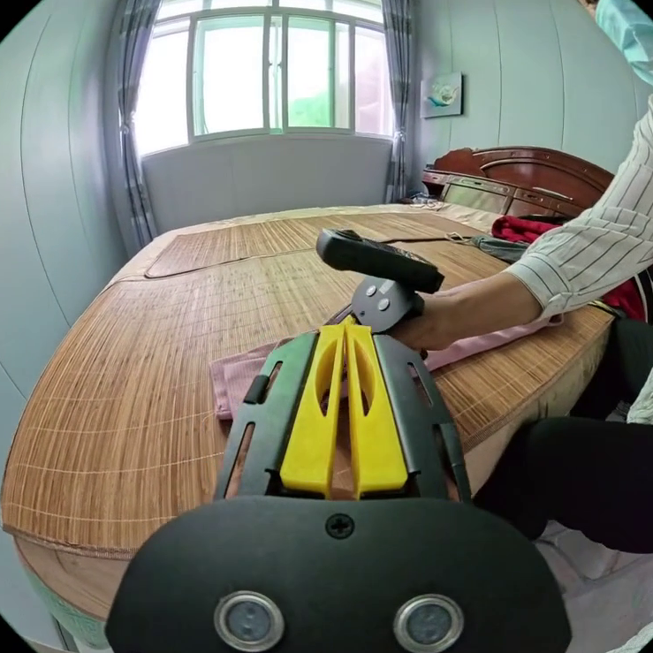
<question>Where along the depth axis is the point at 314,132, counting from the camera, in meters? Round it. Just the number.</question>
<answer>2.65</answer>
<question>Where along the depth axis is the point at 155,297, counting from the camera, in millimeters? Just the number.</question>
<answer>782</answer>
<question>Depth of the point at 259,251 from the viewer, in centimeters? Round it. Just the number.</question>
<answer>112</answer>
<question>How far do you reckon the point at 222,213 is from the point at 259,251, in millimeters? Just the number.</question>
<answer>2156</answer>
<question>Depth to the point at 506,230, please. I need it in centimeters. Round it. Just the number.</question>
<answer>118</answer>
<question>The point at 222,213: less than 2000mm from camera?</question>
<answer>no</answer>
